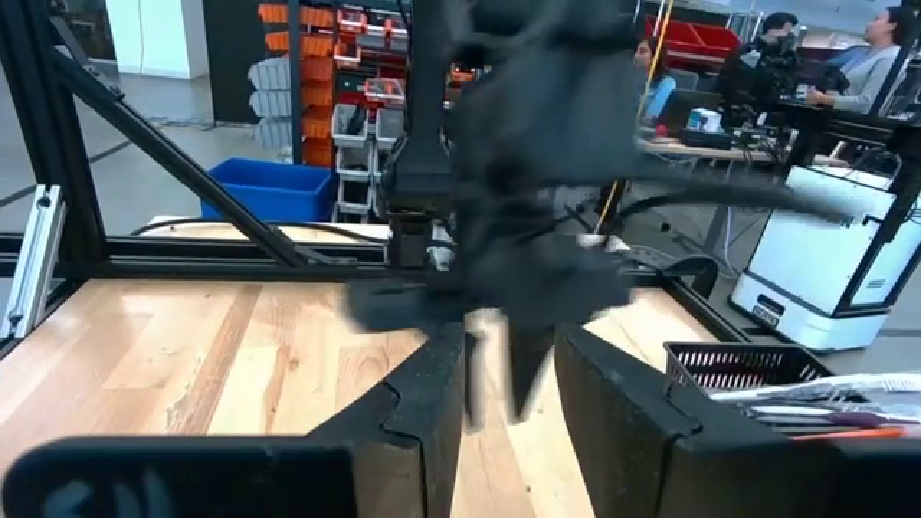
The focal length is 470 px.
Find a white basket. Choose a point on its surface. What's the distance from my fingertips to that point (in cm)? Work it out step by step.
Where the fingertips would meet: pixel (507, 339), depth ~ 10.9 cm
White basket: pixel (269, 72), depth ~ 229.1 cm
Ahead = object depth - fingertip depth = 229.1 - 10.9 = 218.2 cm
Right of the fingertips ~ -96.9 cm
Down from the fingertips ~ -95.1 cm
Straight-line distance = sqrt(ahead**2 + right**2 + down**2) = sqrt(218.2**2 + (-96.9)**2 + (-95.1)**2) = 257.0 cm
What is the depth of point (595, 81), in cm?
18.8
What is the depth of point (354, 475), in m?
0.035
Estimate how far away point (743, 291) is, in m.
2.431
